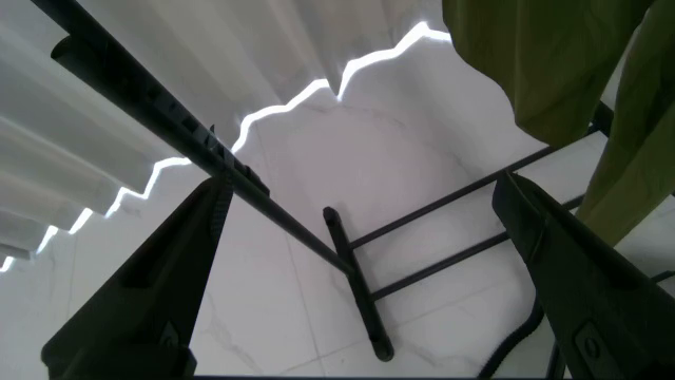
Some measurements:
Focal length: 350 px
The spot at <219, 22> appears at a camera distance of 0.925 metres.
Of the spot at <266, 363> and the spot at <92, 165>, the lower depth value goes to the spot at <266, 363>.
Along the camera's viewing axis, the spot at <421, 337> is 0.762 metres out.
